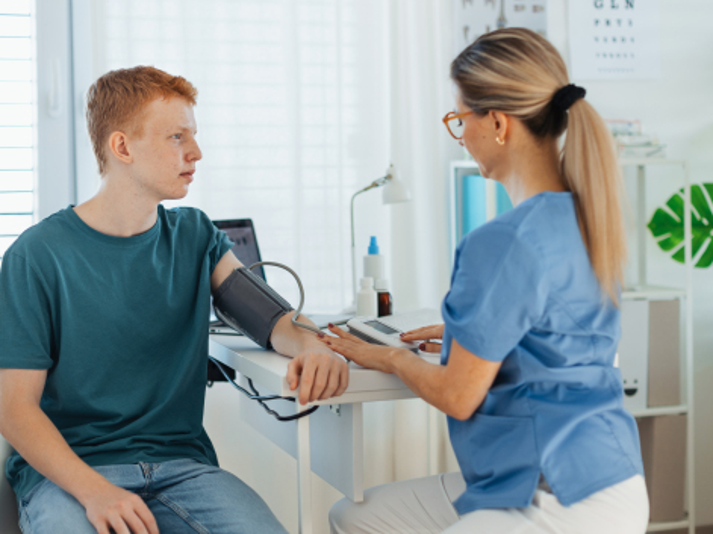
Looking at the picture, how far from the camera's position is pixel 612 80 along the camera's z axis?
264 centimetres

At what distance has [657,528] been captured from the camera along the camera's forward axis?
2492 millimetres

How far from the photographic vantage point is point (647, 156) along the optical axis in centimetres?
249

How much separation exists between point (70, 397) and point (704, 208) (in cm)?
207

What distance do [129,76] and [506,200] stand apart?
1245mm

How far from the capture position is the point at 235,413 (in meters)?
2.33

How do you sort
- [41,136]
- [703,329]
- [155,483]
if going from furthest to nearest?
[703,329], [41,136], [155,483]

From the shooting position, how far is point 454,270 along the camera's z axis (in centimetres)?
121

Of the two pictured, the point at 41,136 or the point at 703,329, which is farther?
the point at 703,329

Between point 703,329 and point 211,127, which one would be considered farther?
point 703,329

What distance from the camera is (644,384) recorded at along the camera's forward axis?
8.00 ft

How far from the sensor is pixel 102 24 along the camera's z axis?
2.19 m

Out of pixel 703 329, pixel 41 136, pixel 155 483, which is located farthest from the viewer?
pixel 703 329

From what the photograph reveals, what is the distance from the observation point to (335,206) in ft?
7.84

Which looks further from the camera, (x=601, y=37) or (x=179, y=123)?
(x=601, y=37)

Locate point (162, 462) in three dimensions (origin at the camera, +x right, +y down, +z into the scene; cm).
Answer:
(-34, 34, 143)

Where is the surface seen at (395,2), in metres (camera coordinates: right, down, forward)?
(0.12, -0.77, 2.37)

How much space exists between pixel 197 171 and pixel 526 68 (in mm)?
1262

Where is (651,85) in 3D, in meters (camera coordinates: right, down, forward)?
(0.98, -0.60, 2.67)

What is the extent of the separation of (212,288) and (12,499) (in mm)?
516

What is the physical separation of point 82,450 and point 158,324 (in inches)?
9.9

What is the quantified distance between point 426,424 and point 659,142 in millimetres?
1202

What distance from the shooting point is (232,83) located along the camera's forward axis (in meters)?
2.29
